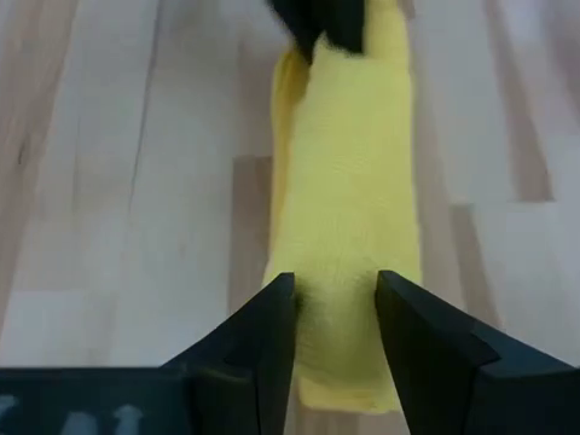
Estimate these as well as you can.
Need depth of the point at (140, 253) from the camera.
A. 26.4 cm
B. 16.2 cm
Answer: B
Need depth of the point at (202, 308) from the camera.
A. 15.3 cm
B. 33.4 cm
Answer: A
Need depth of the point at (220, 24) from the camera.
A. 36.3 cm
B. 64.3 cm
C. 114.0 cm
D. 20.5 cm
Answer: D
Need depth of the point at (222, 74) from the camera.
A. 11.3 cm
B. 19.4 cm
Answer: B
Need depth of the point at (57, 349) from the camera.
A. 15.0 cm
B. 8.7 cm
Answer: A
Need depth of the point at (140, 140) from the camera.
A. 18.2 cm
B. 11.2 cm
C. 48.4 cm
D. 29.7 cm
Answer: A
